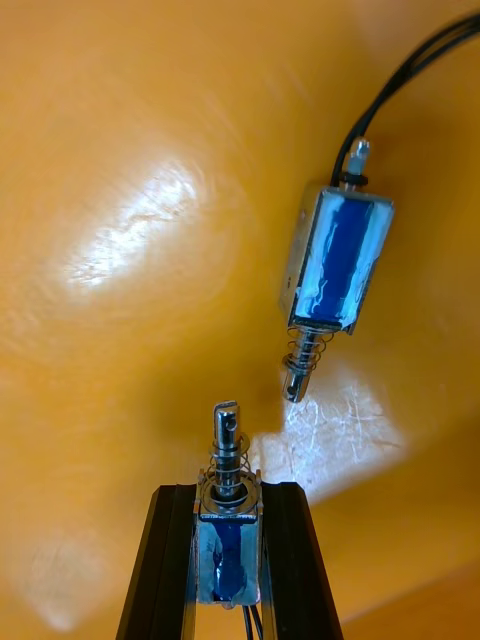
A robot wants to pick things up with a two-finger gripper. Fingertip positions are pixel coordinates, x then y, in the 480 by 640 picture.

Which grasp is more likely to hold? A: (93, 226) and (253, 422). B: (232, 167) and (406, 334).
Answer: B

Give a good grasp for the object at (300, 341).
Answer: [[245, 227], [408, 260]]

